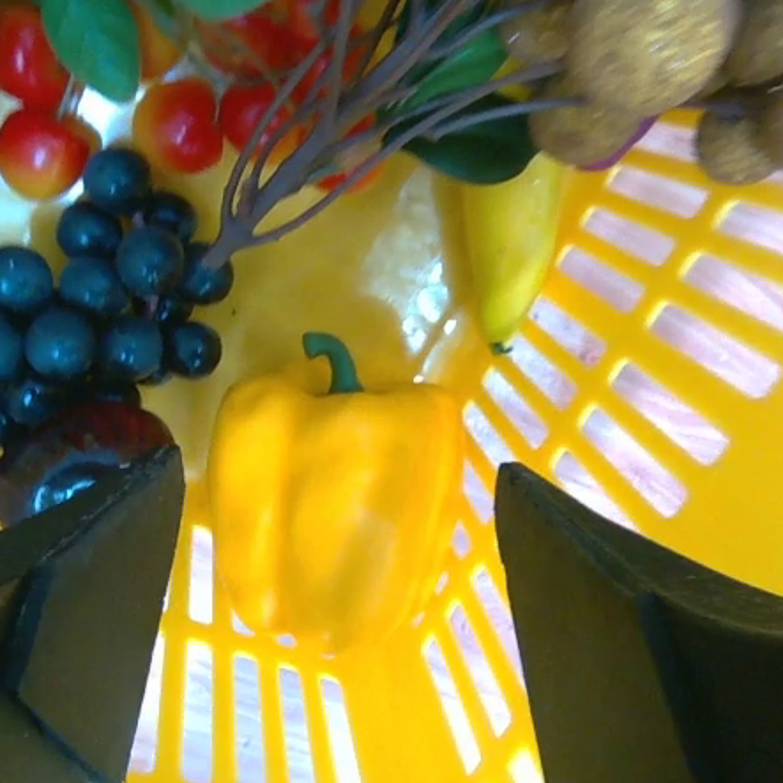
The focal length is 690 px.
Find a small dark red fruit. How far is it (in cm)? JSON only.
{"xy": [99, 437], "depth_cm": 17.3}
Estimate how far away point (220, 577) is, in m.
0.224
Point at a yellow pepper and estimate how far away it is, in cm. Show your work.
Location: (334, 483)
Endpoints: (301, 640), (355, 373)
Span in the image = √((355 - 301)² + (640 - 373)²) = 272 px
True span ≈ 8.2 cm
Distance = focal length · true span / span in the image = 690 · 8.2 / 272 = 20.8 cm
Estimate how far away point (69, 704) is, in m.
0.090
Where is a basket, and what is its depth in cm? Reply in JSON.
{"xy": [691, 380], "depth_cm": 16.4}
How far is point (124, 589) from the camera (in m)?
0.110
